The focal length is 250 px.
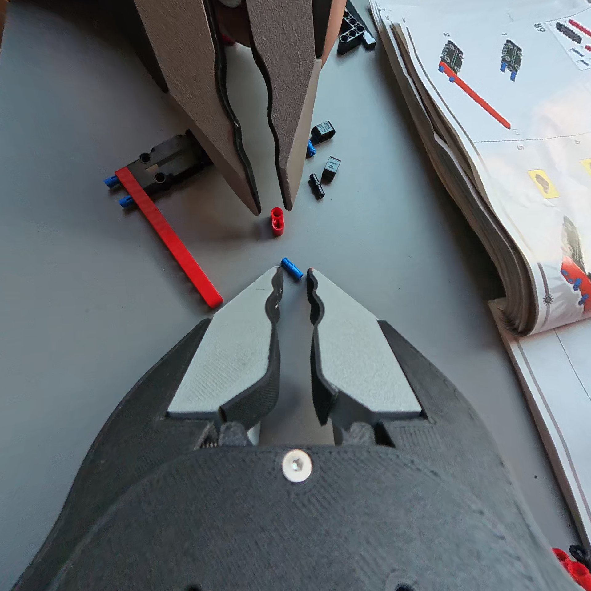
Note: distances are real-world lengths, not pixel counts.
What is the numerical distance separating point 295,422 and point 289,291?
7.5cm

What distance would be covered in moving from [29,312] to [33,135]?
113 mm

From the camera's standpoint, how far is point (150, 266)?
5.81 inches

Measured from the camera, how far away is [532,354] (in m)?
0.153

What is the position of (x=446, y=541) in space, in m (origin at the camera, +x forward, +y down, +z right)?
(0.041, 0.040, 0.025)

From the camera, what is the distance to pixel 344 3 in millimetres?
112

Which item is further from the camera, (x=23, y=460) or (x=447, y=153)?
(x=447, y=153)

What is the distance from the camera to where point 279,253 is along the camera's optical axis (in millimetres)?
156

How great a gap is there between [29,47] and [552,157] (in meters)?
0.357

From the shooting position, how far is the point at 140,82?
0.558 ft

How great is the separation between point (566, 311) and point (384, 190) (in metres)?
0.125

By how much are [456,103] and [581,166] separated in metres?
0.094

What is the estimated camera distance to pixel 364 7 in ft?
0.656

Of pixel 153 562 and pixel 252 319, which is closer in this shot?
pixel 153 562

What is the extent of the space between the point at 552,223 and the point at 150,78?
27.3 centimetres

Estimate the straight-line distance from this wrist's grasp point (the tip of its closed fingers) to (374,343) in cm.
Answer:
7.9

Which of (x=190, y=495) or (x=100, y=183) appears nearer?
(x=190, y=495)

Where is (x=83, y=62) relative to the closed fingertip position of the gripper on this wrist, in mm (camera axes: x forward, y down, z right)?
(16, -145, -144)

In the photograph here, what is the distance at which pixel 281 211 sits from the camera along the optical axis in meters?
0.154

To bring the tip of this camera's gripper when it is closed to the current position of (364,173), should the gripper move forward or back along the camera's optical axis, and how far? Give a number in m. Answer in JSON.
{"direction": "forward", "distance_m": 0.019}

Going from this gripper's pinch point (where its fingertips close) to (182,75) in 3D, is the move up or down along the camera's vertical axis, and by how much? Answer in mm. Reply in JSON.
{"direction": "up", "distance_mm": 76}

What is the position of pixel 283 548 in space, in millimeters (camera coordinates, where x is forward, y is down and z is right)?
(40, 41, -2)

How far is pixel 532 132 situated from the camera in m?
0.168

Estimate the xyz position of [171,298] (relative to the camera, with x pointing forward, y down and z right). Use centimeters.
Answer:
(14.5, 0.2, -7.3)

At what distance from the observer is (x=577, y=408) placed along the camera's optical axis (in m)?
0.148

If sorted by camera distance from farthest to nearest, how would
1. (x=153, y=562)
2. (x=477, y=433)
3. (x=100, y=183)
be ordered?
(x=100, y=183), (x=477, y=433), (x=153, y=562)

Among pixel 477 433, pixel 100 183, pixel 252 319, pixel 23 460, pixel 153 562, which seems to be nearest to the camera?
pixel 153 562
